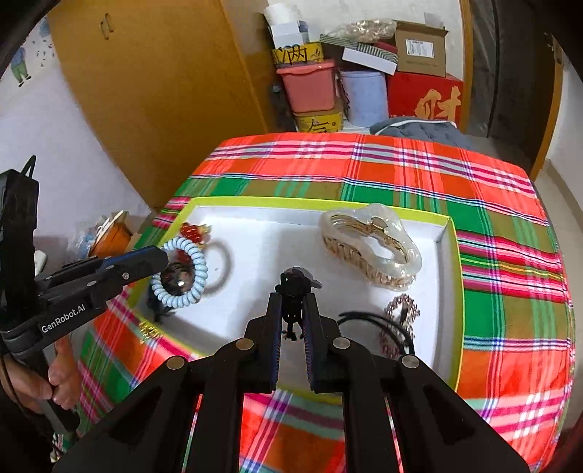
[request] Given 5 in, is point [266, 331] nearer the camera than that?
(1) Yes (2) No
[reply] 1
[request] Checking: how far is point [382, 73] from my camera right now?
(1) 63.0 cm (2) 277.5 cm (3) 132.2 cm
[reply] 1
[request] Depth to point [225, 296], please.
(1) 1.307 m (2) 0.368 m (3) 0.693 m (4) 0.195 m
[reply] 4
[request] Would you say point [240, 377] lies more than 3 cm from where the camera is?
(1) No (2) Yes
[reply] 2
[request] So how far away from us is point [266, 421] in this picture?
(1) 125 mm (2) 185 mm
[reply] 1
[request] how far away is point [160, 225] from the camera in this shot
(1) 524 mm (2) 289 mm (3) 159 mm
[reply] 2
